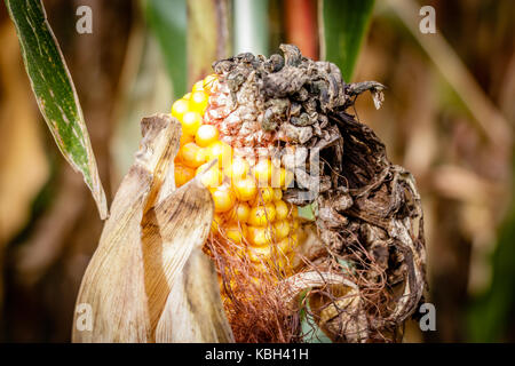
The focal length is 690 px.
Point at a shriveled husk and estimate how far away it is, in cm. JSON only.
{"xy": [155, 256], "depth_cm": 24.1}
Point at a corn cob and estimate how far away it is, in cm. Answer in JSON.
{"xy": [236, 182], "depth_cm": 25.1}
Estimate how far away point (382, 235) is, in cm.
27.2
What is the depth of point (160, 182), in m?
0.246
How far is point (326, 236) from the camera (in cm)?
26.9
